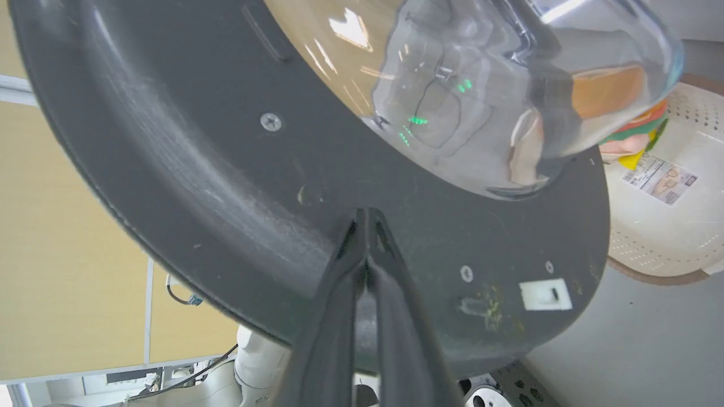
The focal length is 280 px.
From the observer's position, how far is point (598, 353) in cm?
47.1

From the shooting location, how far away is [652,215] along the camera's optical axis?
42.0 cm

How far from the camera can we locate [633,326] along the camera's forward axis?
43.7 centimetres

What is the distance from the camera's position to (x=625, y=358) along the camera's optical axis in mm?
437

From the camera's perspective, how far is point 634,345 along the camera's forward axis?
430 mm

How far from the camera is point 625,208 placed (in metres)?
0.451

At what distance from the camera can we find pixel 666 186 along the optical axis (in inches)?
16.07

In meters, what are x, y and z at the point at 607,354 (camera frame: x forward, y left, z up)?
(0.460, -0.428, -0.269)

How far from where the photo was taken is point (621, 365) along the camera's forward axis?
440mm

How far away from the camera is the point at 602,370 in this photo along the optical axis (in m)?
0.461
